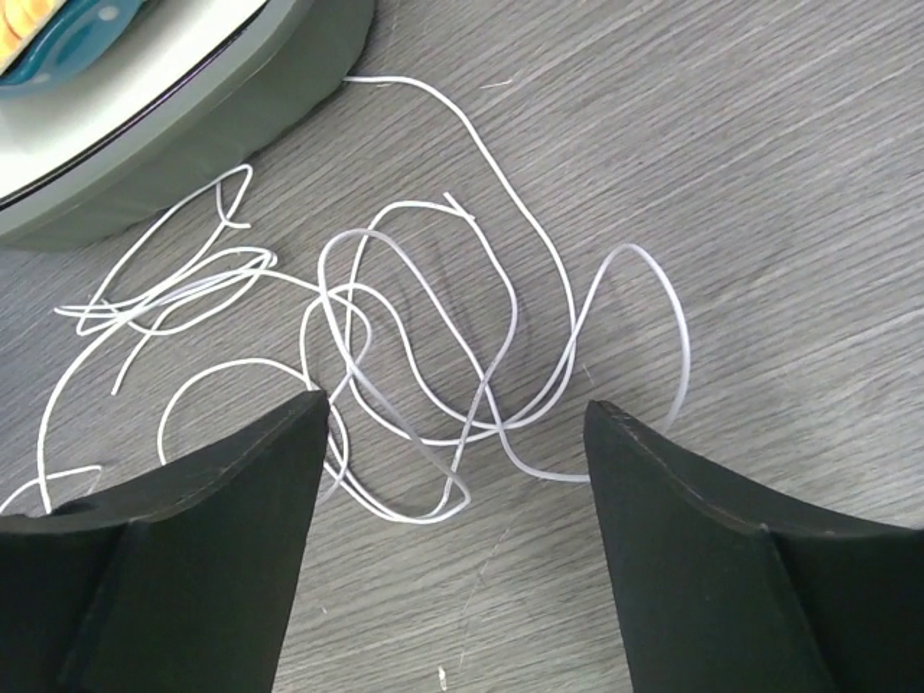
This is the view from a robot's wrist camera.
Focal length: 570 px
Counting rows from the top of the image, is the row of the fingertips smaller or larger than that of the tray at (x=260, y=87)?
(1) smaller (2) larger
(2) larger
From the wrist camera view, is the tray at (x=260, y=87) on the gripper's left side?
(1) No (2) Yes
(2) Yes
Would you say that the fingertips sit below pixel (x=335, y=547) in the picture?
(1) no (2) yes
(1) no
